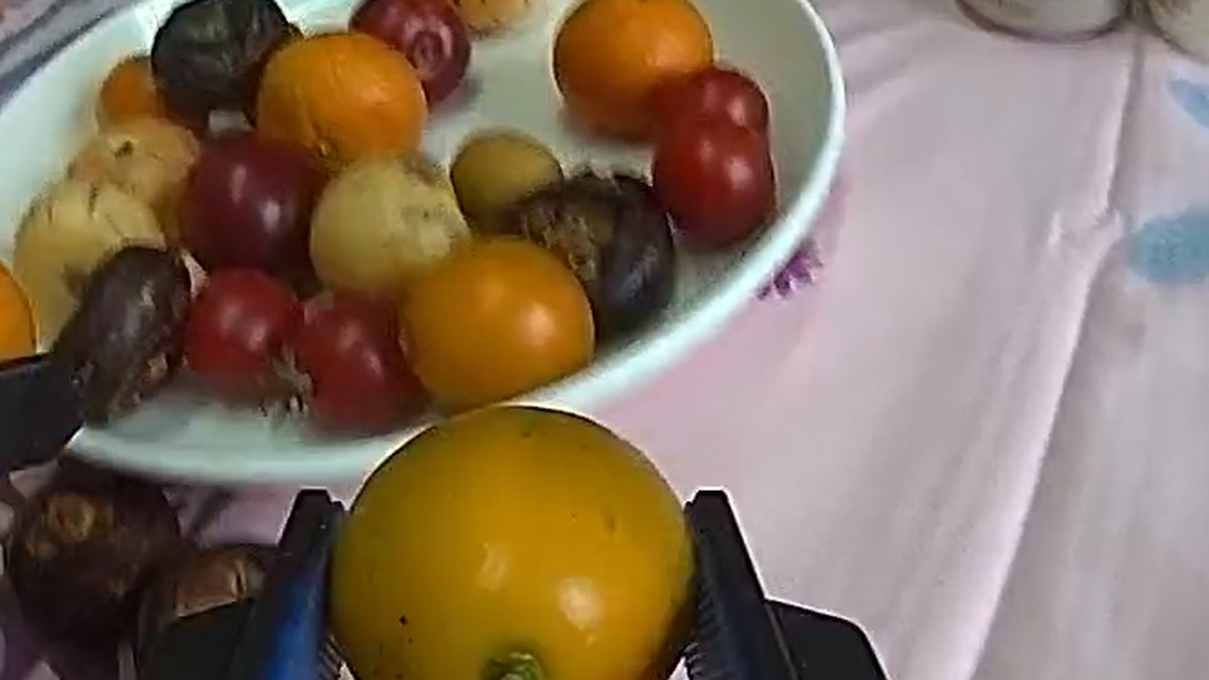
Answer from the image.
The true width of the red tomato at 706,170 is 2.9 cm.
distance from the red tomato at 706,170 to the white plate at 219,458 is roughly 12.6 cm
